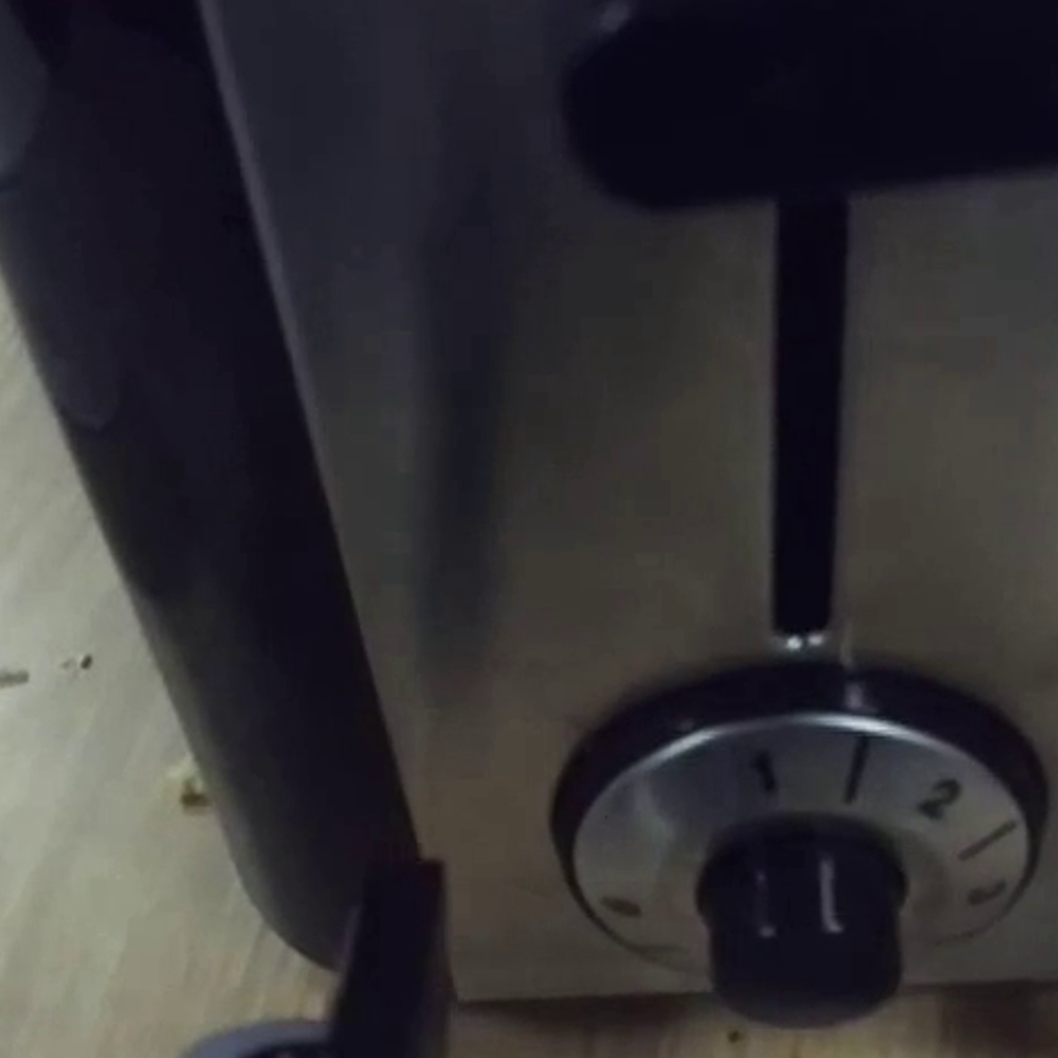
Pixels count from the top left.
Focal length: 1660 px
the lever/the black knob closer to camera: the lever
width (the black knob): 2 cm
